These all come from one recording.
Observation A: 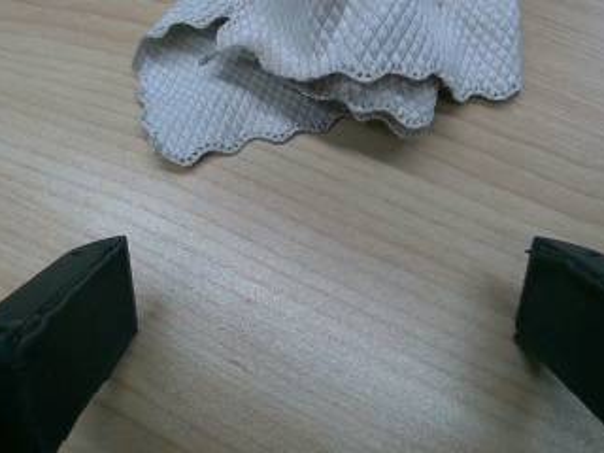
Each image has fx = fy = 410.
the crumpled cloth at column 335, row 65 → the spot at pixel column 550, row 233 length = 71 millimeters
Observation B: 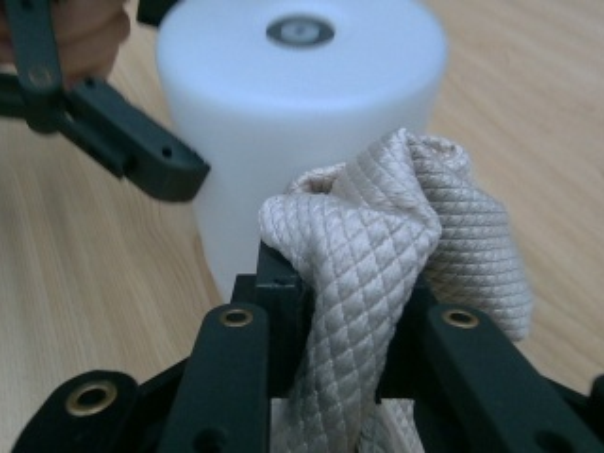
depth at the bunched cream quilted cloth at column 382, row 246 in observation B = 72 millimeters
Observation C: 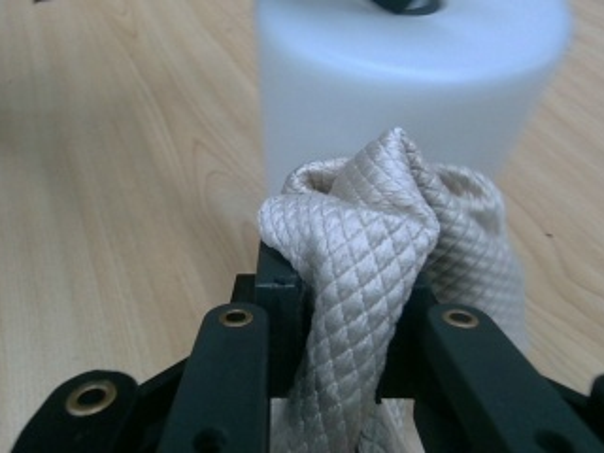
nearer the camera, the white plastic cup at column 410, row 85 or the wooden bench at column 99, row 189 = the white plastic cup
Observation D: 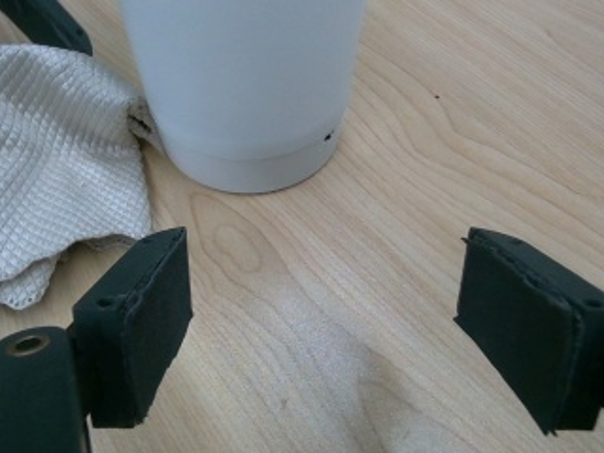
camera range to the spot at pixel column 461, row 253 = 164 millimeters
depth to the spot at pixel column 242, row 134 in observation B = 98 millimeters
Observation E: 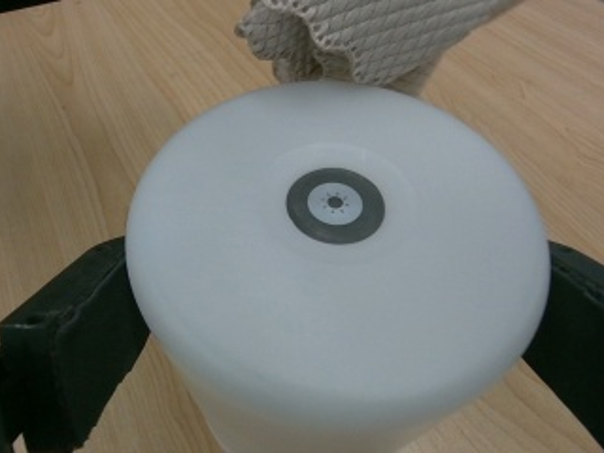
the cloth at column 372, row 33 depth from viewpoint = 99 millimeters
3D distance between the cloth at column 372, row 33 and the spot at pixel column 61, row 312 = 89 millimeters
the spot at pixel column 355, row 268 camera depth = 67 millimeters
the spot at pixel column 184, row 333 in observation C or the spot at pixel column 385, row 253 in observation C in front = the spot at pixel column 385, row 253 in observation C
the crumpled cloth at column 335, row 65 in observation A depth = 104 millimeters
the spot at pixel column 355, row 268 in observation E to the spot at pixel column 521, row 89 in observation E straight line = 308 millimeters
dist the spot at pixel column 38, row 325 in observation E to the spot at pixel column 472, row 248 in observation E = 70 millimeters
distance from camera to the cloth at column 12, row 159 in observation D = 149 millimeters
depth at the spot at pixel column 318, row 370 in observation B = 74 millimeters
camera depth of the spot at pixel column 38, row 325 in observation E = 58 millimeters
